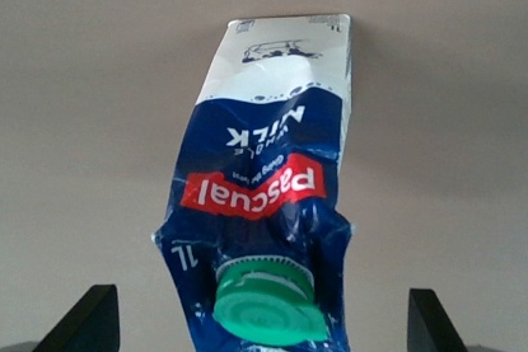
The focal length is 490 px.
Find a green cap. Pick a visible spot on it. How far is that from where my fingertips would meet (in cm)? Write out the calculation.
Where the fingertips would meet: at (268, 300), depth ≈ 16.4 cm
Green cap: at (265, 306), depth ≈ 14.2 cm
Ahead = object depth - fingertip depth = 14.2 - 16.4 = -2.2 cm
Right of the fingertips ≈ 0.0 cm
Down from the fingertips ≈ -0.6 cm
Total distance = √(ahead² + right² + down²) = √((-2.2)² + 0.0² + (-0.6)²) = 2.3 cm
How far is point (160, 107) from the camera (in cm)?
34.5
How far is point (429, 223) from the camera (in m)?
0.378
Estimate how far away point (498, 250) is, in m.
0.388
